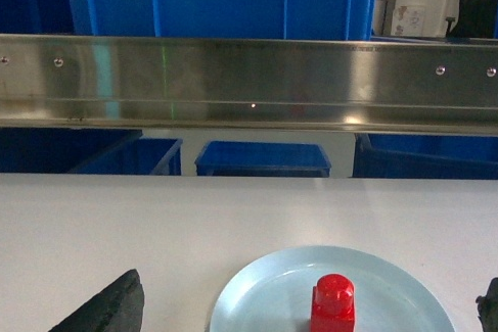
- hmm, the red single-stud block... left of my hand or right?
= right
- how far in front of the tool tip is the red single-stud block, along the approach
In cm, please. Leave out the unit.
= 13.2
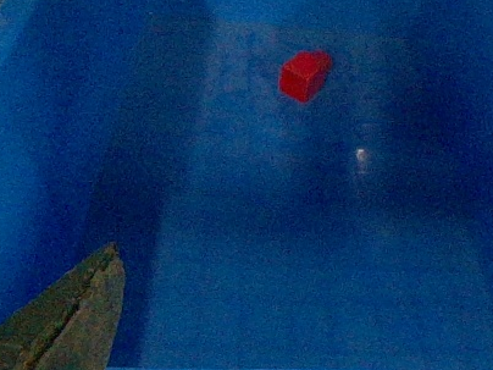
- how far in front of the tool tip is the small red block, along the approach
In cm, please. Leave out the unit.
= 37.6
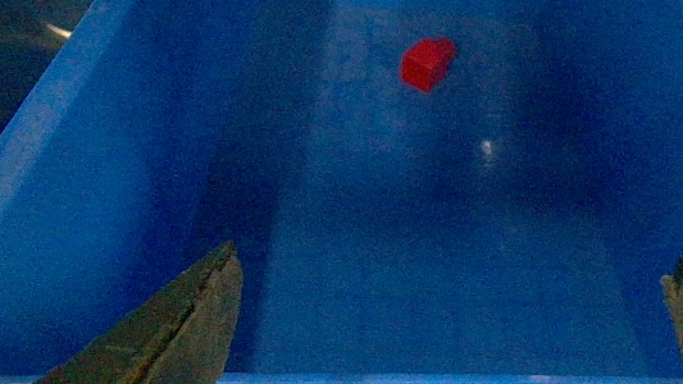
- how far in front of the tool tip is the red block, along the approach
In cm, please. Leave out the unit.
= 37.5
